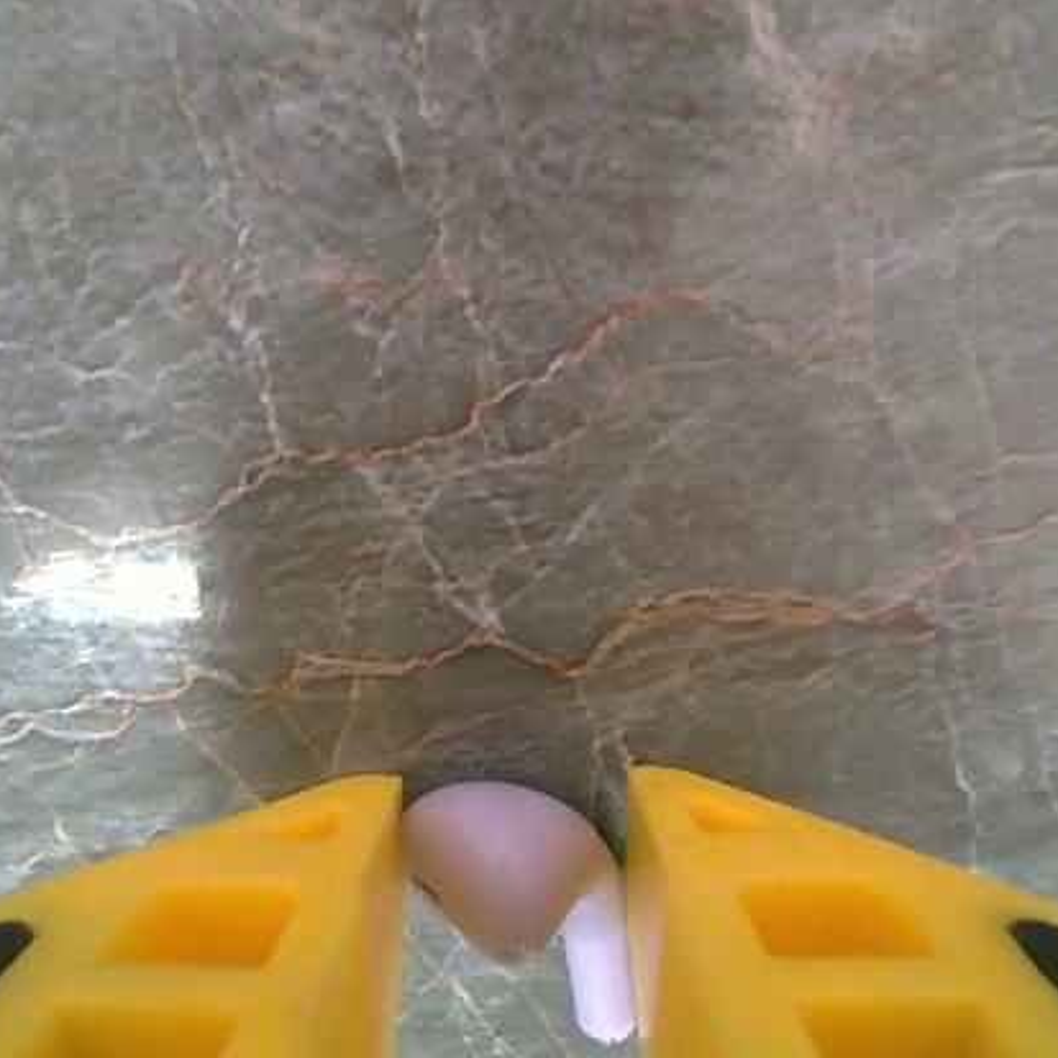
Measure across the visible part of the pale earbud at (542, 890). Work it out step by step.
Physical size ≈ 1.4 cm
Edges: (493, 954), (594, 825)
Size in pixels = √((594 - 493)² + (954 - 825)²) = 164 px
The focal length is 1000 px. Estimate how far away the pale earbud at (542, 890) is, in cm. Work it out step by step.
Distance = focal length × physical size / size in pixels = 1000 × 1.4 / 164 = 8.5 cm
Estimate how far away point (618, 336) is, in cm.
7.7
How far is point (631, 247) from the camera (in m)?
0.074
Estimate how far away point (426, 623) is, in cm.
8.5
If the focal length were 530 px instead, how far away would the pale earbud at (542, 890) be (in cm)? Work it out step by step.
Distance = focal length × physical size / size in pixels = 530 × 1.4 / 164 = 4.5 cm
